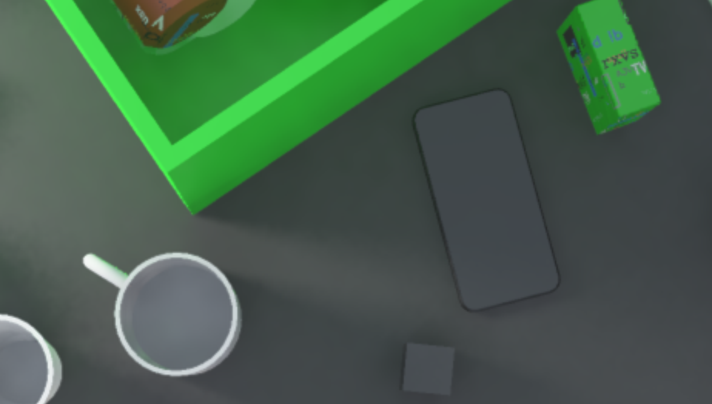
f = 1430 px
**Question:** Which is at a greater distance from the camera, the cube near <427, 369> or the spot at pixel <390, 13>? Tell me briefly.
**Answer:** The cube near <427, 369> is the farther one.

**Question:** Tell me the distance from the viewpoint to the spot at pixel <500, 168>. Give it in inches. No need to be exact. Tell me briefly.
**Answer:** I'd say 41 inches.

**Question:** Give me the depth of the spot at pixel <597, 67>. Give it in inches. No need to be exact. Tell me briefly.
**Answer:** It's 39 inches away.

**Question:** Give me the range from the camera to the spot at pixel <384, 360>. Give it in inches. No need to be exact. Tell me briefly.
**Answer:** The spot at pixel <384, 360> sits about 40 inches away.

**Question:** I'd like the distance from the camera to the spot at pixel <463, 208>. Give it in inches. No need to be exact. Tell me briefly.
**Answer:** Estimated at 41 inches.

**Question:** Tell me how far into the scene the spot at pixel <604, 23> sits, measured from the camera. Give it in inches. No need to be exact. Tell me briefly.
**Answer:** About 39 inches from the camera.

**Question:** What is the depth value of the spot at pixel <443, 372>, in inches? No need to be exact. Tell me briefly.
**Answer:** Close to 39 inches.

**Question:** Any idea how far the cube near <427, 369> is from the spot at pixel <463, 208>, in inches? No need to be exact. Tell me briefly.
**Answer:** Best guess: 5 inches.

